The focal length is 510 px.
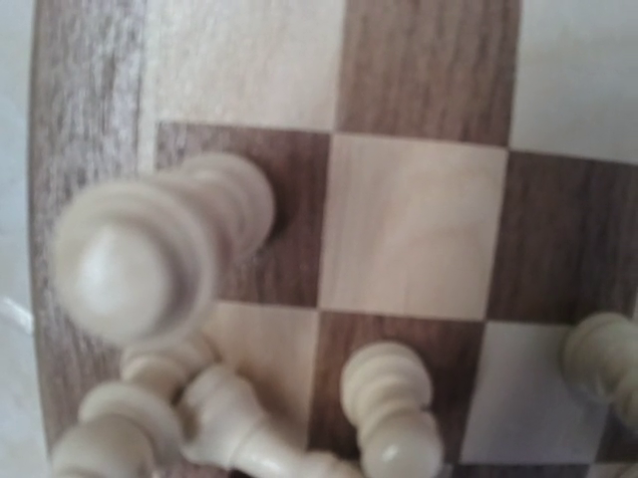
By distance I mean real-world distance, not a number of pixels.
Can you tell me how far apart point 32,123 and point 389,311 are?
72 mm

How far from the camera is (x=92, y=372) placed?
0.304 ft

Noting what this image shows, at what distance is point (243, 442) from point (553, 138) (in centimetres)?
7.1

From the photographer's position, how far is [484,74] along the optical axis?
8.0 centimetres

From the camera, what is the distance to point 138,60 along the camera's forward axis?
81 millimetres

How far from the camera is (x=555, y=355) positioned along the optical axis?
0.089 metres

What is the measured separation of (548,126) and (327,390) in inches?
2.40

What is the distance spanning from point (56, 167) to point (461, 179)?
0.233 ft

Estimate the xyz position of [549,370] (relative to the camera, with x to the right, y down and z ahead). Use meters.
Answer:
(0.044, 0.025, 0.089)

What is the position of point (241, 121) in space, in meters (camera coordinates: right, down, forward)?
(-0.012, -0.019, 0.083)

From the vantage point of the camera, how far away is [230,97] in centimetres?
8.2

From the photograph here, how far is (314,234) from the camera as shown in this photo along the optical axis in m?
0.086

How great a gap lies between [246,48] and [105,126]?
2.8cm

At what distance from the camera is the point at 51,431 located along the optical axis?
9.6 cm

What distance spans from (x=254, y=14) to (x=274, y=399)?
68mm

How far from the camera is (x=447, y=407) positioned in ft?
0.300

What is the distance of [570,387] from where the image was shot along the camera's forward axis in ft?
0.295

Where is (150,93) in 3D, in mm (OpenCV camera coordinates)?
(-28, -25, 82)
